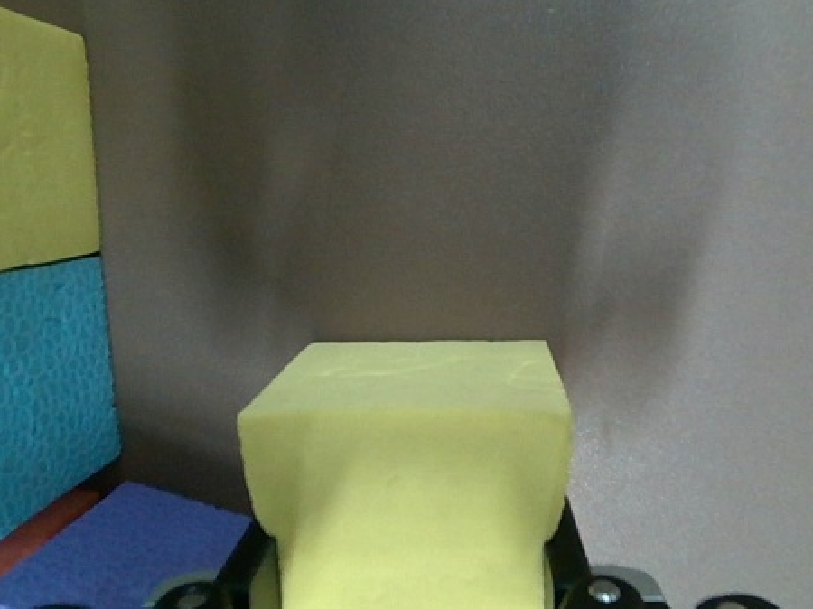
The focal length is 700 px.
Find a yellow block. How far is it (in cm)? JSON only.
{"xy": [409, 463], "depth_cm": 13.0}
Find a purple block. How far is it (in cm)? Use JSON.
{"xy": [147, 535], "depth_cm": 17.5}
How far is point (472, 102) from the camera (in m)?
0.180
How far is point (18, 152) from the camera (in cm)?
16.0
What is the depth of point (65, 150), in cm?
17.7
